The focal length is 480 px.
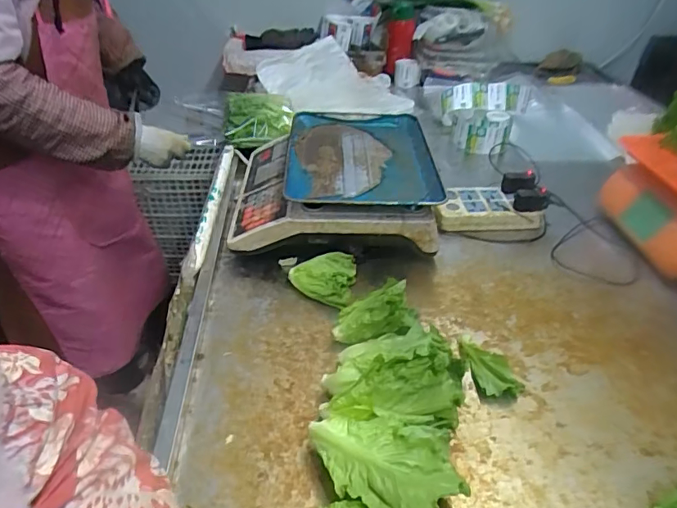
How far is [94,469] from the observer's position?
299 millimetres

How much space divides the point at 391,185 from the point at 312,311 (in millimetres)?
232

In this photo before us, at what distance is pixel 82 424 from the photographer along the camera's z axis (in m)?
0.314

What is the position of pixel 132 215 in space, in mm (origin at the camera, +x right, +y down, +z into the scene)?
(-492, -91, 1153)

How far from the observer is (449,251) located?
766 mm

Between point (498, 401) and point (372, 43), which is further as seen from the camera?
point (372, 43)

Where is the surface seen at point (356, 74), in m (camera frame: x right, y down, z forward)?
(0.052, -0.518, 1.394)

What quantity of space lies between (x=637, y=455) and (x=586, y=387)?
88mm

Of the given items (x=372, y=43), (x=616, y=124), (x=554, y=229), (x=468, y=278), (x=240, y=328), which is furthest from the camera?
(x=372, y=43)

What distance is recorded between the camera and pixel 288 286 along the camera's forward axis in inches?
27.57

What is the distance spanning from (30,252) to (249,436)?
28.37 inches

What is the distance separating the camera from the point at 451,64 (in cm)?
136.6

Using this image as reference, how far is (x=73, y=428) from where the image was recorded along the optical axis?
0.308 metres

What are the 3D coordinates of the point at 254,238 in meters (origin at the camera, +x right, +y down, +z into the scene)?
(-0.124, -0.022, 0.713)

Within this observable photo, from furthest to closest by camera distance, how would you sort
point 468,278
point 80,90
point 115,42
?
point 115,42, point 80,90, point 468,278

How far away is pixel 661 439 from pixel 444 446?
0.806 feet

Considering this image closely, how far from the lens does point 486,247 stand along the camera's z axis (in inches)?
31.07

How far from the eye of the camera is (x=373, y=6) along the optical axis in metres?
1.413

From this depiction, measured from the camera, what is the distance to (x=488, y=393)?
1.798ft

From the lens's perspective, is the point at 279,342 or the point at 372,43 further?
the point at 372,43

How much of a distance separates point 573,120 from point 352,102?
1.864 ft

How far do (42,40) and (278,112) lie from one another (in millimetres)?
424

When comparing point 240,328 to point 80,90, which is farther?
point 80,90
